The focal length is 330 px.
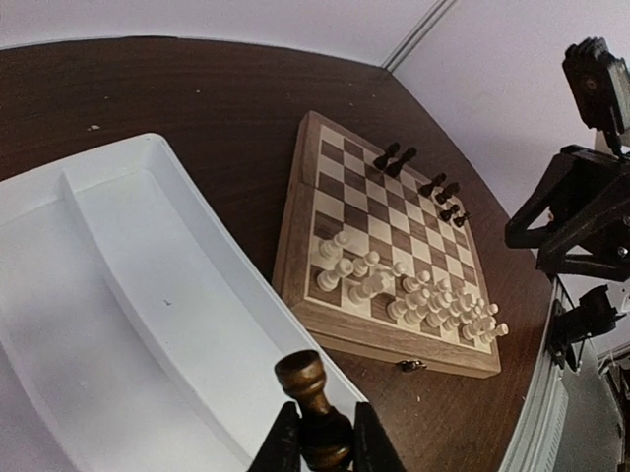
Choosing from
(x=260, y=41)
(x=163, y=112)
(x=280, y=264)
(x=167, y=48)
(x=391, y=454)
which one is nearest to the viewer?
(x=391, y=454)

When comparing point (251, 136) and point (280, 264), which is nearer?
point (280, 264)

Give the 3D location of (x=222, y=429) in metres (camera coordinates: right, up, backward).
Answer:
(-0.061, -0.112, -0.174)

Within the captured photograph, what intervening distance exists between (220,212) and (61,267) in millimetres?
141

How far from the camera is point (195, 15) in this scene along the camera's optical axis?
39.1 centimetres

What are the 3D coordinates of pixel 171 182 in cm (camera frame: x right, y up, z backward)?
(-11.8, 4.9, -23.6)

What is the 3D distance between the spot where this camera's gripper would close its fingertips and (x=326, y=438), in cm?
1.5

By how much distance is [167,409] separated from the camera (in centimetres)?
17.3

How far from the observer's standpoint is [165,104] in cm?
30.5

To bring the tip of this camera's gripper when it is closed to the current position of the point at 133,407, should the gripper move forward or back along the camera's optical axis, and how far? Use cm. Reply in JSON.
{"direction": "forward", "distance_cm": 6.8}

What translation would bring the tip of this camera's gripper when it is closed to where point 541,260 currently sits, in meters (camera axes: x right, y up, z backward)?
(0.115, 0.045, -0.058)

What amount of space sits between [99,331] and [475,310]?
36.2 cm

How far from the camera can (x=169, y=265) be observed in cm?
22.3

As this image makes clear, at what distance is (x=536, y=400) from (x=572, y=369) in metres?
0.225

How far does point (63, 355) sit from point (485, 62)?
3.059 ft

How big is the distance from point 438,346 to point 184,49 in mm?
482

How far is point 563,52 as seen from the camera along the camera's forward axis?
0.540 metres

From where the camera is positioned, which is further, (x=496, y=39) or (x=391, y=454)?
(x=496, y=39)

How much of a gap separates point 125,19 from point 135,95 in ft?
0.557

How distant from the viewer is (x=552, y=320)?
0.559m

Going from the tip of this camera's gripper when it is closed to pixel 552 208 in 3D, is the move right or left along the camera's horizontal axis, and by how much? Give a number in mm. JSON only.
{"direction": "right", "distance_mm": 160}

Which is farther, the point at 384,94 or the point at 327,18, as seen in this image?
the point at 384,94

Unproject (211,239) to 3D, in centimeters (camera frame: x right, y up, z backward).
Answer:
(-8.2, 0.4, -23.2)

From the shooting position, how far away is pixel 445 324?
1.053ft

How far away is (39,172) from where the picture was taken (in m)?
0.160

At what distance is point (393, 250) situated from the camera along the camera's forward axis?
33.8 cm

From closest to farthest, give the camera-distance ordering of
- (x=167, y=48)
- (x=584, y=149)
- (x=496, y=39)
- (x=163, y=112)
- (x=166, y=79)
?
1. (x=584, y=149)
2. (x=163, y=112)
3. (x=166, y=79)
4. (x=167, y=48)
5. (x=496, y=39)
